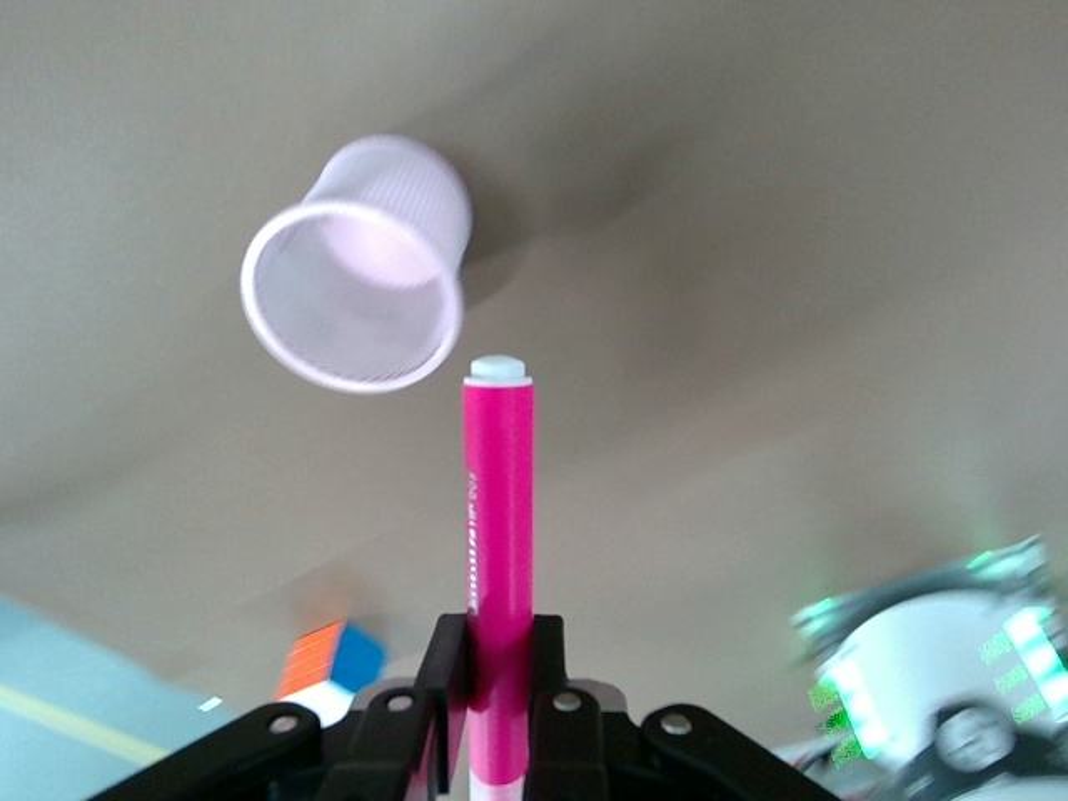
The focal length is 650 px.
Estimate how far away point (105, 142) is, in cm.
31.8
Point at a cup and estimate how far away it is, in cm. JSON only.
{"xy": [351, 274], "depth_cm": 35.3}
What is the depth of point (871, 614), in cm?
58.2
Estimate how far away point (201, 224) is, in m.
0.345
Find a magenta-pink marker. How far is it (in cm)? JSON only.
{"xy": [498, 387], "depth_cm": 13.1}
